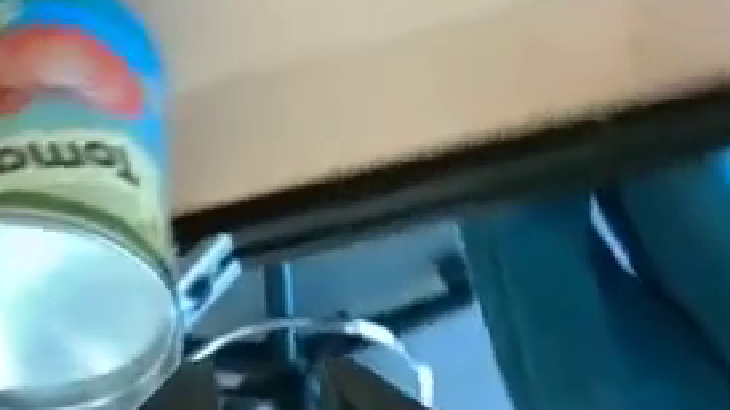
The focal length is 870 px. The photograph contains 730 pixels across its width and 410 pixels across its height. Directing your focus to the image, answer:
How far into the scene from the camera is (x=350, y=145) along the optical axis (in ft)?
0.939

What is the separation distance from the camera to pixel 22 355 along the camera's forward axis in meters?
0.176

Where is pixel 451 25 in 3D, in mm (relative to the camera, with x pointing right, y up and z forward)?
(23, 52, 264)

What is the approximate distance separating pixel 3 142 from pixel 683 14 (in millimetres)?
204

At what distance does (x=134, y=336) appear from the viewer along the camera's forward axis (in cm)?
18.3

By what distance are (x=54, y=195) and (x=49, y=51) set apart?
4.6 cm

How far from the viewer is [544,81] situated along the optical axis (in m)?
0.285

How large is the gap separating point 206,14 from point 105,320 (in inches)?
4.01

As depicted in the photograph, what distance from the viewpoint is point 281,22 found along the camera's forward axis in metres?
0.250

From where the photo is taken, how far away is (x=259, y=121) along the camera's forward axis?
272 mm

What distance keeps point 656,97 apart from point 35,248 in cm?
21.1

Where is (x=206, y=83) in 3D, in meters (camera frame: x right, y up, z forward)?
(-0.048, 0.037, 0.258)

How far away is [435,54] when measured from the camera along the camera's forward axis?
270 mm

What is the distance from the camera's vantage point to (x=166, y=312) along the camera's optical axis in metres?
0.182

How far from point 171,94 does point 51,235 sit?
0.105 meters

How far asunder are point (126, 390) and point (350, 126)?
0.123 meters

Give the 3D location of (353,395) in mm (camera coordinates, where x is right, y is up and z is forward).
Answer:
(-2, -20, 93)

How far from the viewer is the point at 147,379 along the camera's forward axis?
0.190 m
